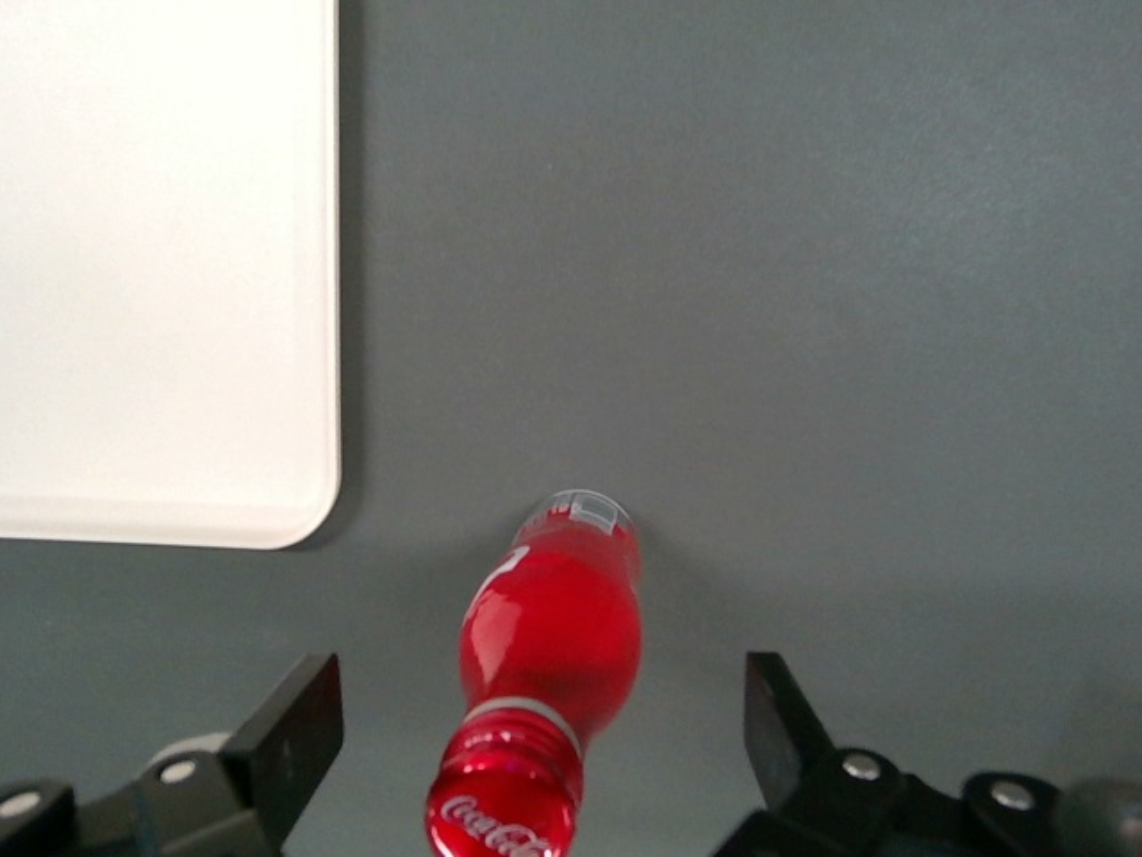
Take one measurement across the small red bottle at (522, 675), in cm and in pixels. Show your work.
True size: about 4.5 cm
Edge pixels: (459, 663), (627, 696)
Size in pixels = sqrt((627 - 459)^2 + (696 - 663)^2) = 171 px
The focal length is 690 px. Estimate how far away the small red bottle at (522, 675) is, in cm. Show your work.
Distance = focal length * true size / size in pixels = 690 * 4.5 / 171 = 18.2 cm
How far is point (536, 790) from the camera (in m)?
0.129
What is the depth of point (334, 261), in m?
0.292
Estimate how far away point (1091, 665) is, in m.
0.300
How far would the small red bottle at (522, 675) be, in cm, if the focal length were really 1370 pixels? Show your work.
Distance = focal length * true size / size in pixels = 1370 * 4.5 / 171 = 36.1 cm
